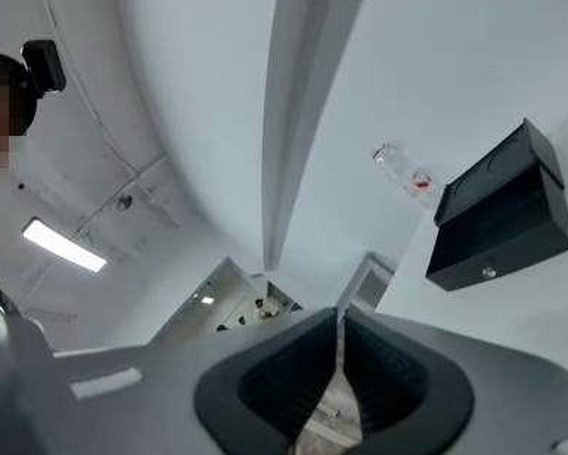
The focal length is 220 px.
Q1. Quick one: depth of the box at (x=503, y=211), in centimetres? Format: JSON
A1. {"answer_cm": 26.7}

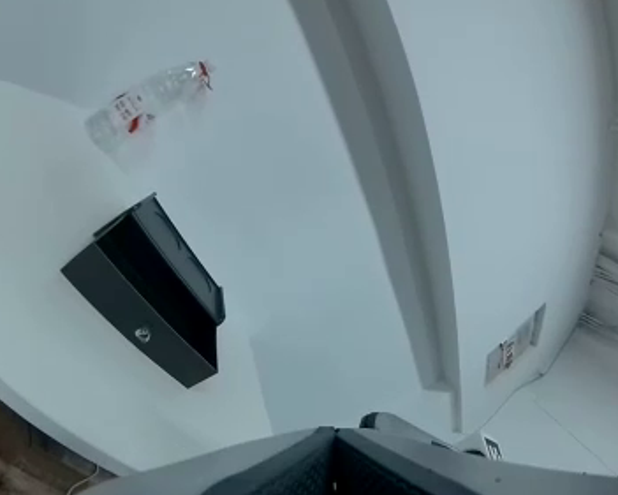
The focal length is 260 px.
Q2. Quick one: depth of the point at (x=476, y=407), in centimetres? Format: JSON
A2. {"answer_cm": 136.1}

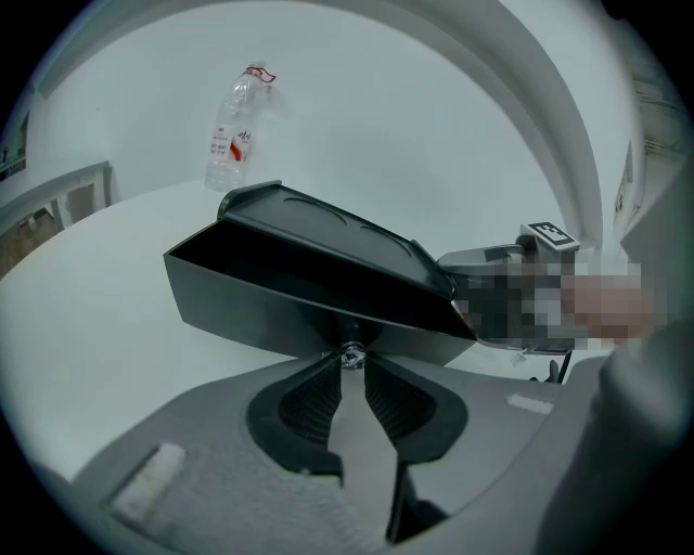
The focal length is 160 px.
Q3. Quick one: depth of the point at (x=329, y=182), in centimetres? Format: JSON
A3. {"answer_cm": 36.6}

